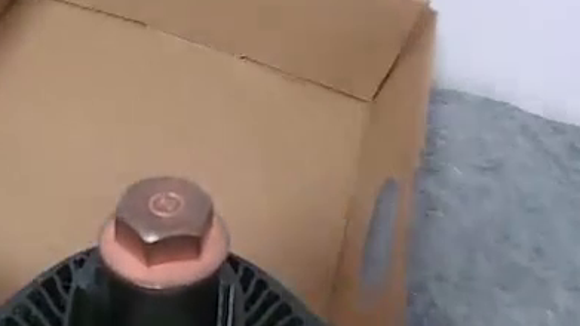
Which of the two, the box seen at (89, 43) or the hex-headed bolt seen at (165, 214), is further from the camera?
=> box
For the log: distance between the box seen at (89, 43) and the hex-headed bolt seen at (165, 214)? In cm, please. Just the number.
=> 22
